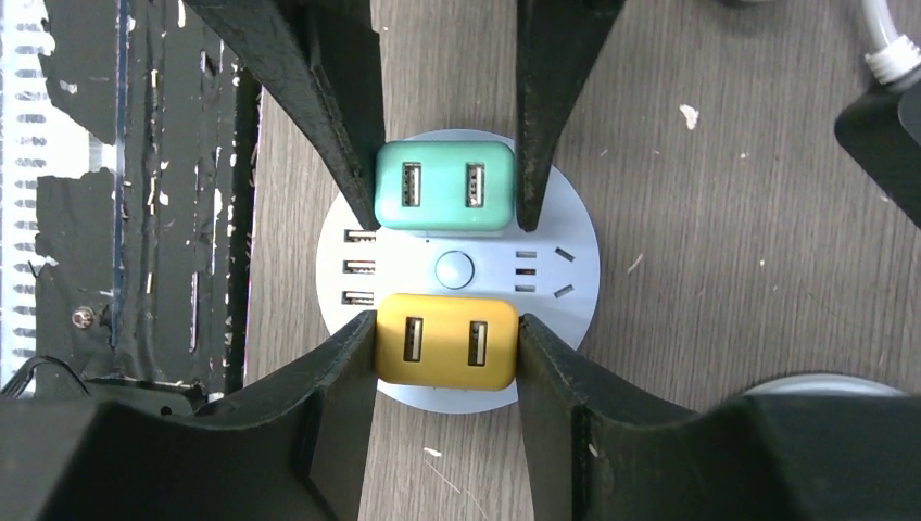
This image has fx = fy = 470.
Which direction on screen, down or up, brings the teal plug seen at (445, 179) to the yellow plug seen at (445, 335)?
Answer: down
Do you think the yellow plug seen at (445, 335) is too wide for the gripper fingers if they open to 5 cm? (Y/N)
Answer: N
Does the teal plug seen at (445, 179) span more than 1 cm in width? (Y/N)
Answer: Y
